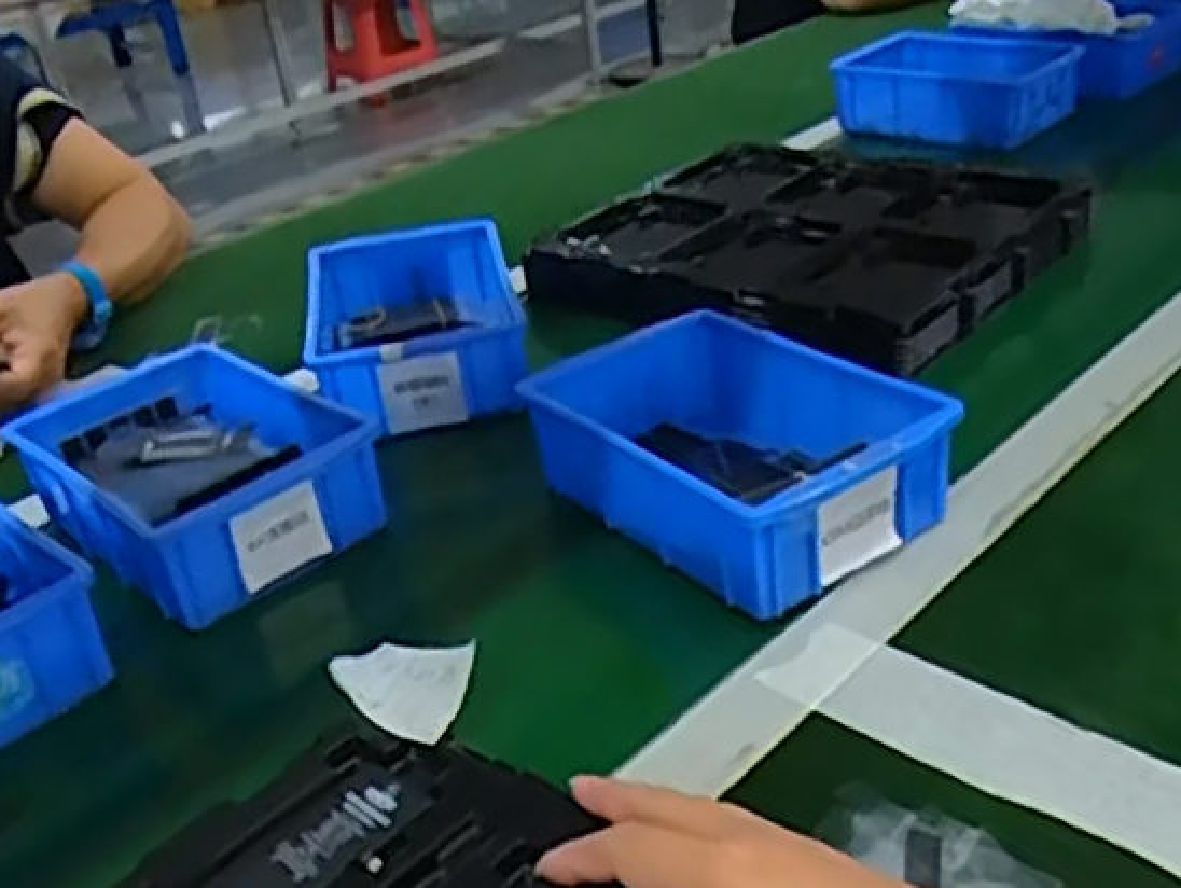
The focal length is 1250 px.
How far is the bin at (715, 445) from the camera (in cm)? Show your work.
Edges: (518, 387), (926, 531)
Actual size ≈ 21.5 cm
Size in pixels = √((926 − 518)² + (531 − 387)²) = 433 px
Distance from the camera = focal length × actual size / size in pixels = 1250 × 21.5 / 433 = 62.1 cm
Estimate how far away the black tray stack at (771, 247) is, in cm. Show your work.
Edges: (525, 276), (1088, 188)
Actual size ≈ 41.1 cm
Size in pixels = √((1088 − 525)² + (276 − 188)²) = 570 px
Distance from the camera = focal length × actual size / size in pixels = 1250 × 41.1 / 570 = 90.1 cm
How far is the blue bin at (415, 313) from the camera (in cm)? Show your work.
Edges: (305, 326), (527, 326)
Actual size ≈ 14.6 cm
Size in pixels = 527 − 305 = 222 px
Distance from the camera = focal length × actual size / size in pixels = 1250 × 14.6 / 222 = 82.2 cm
